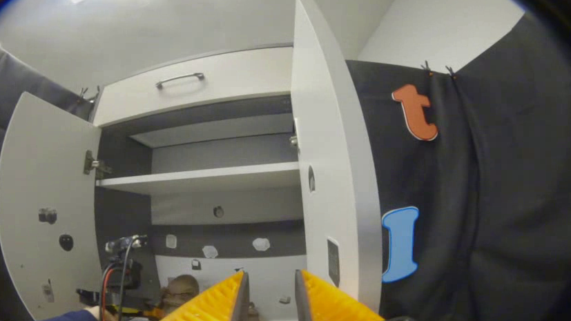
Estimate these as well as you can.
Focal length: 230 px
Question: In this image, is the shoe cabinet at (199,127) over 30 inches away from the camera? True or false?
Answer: False

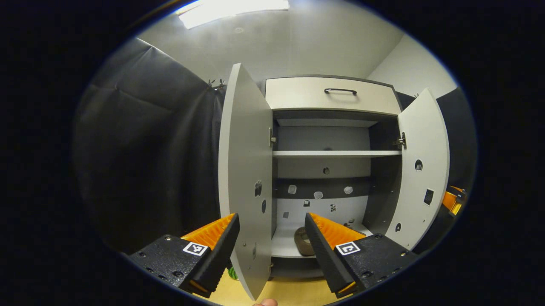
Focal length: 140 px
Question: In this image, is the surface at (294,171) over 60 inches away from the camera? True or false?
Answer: False

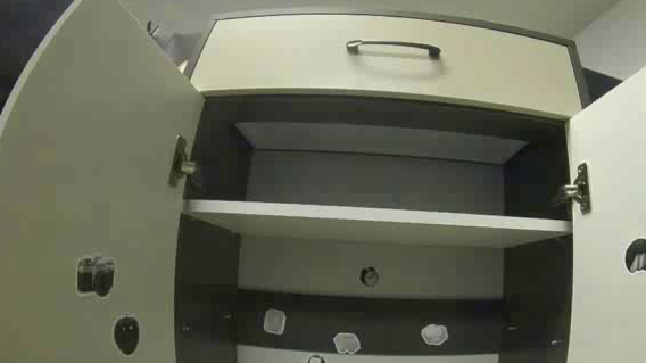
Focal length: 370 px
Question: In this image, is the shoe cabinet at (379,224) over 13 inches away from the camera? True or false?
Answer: True

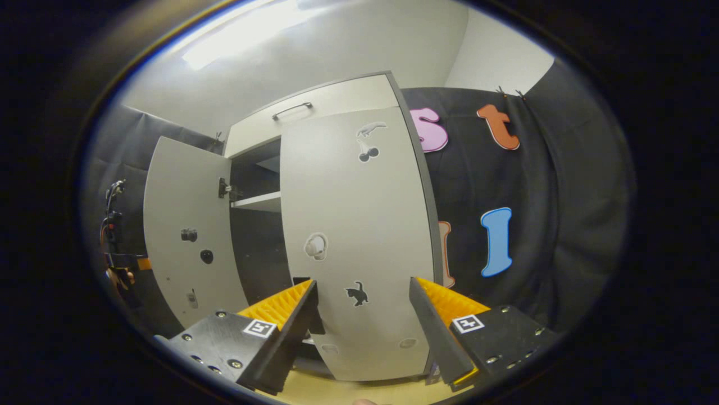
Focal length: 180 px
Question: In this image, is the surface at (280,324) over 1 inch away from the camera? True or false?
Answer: True

